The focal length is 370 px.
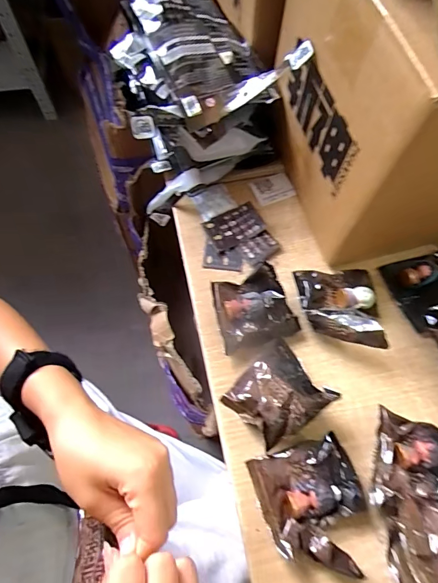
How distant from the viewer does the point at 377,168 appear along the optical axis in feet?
0.955

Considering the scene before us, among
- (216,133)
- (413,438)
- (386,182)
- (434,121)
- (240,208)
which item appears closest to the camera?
(434,121)

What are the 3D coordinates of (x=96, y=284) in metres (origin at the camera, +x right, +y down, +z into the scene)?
(-0.421, -0.026, 1.287)

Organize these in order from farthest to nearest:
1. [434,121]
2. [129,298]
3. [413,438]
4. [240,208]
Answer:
[129,298] → [240,208] → [413,438] → [434,121]

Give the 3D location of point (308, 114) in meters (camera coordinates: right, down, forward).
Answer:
(0.092, -0.181, 0.381)

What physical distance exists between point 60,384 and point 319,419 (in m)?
0.239

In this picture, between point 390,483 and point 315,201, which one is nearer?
point 390,483

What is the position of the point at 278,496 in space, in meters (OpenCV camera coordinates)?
(0.052, 0.179, 0.328)

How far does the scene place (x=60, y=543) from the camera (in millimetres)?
411

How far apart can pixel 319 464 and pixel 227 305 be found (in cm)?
16.9

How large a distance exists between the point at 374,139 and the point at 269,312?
184mm

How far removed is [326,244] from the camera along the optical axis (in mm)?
407

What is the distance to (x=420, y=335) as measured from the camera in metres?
0.400

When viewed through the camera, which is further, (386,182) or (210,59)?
(210,59)

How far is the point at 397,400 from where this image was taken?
0.371m

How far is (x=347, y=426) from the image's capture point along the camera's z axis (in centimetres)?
36.1

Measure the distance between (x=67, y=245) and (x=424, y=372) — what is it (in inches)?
49.63

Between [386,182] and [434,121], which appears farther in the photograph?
[386,182]

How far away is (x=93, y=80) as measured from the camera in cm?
99.5

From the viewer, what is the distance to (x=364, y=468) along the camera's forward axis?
345 mm

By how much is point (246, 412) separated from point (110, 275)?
1013 mm

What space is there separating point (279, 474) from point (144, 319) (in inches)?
35.98

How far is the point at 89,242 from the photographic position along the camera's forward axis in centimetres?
132.4
